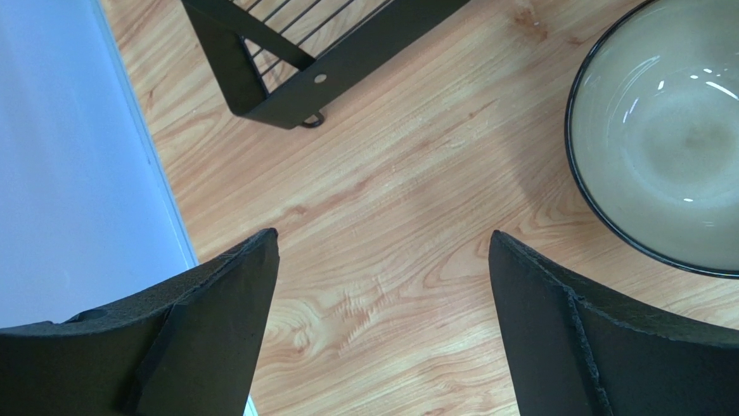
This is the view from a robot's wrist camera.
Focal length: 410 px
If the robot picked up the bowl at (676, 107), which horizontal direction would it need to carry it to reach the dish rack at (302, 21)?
left
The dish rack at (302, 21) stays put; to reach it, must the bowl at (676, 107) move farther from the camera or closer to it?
farther
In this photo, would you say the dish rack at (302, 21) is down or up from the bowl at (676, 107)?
up
